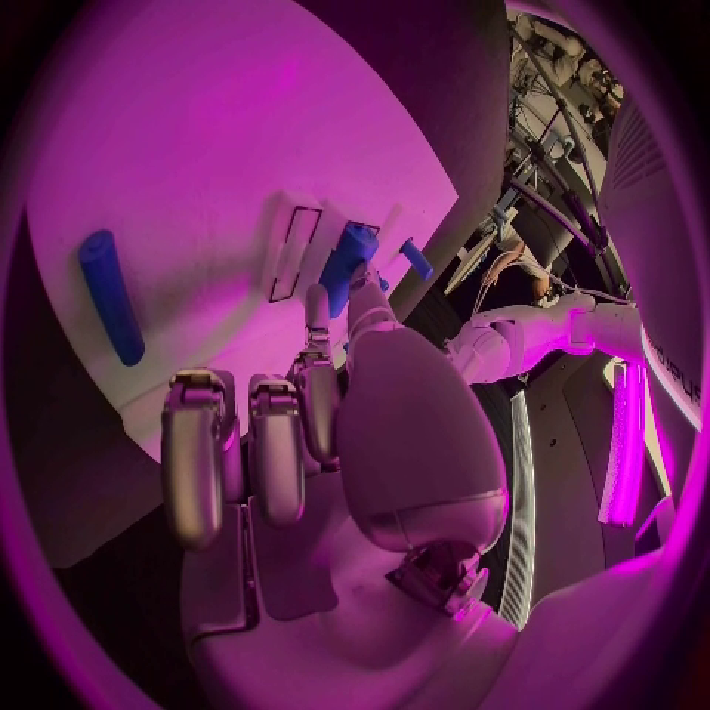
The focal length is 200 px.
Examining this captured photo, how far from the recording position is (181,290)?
0.250 feet

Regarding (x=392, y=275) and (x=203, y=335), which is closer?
(x=203, y=335)

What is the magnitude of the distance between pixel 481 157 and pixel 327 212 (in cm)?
27.3

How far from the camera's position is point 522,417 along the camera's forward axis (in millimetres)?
2024

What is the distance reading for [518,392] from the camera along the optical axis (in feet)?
7.544

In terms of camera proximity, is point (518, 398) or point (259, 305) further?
point (518, 398)

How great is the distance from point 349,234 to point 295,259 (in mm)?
35

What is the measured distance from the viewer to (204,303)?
94 mm

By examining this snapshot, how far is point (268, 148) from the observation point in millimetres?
63

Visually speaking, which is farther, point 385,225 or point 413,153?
point 385,225

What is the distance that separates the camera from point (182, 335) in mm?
93

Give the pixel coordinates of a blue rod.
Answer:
(111, 293)

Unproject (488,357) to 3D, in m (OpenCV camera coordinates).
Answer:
(0.240, 0.004, 0.295)

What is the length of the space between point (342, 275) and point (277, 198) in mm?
57

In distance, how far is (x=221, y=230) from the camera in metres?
0.074

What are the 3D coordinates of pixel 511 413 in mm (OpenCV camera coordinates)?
(2249, 662, 2199)

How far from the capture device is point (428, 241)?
0.980ft

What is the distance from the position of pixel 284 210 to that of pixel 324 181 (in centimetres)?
2.9
